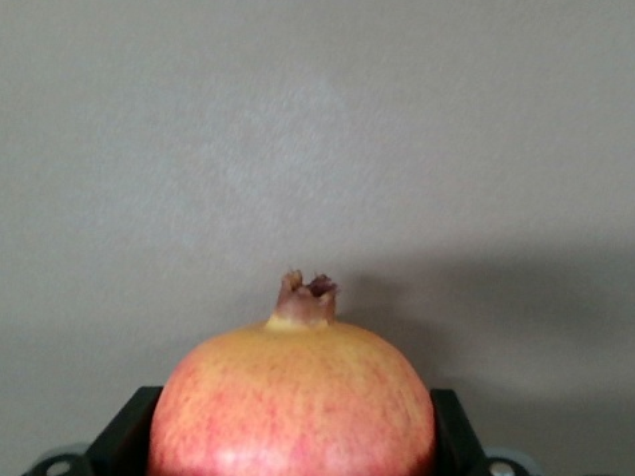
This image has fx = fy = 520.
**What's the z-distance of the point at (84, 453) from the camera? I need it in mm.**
122mm

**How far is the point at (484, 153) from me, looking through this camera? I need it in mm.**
167mm

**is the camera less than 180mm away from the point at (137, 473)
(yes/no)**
yes

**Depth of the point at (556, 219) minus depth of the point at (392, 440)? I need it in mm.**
50mm

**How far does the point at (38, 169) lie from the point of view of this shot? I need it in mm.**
194mm

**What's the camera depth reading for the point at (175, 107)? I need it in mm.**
185mm

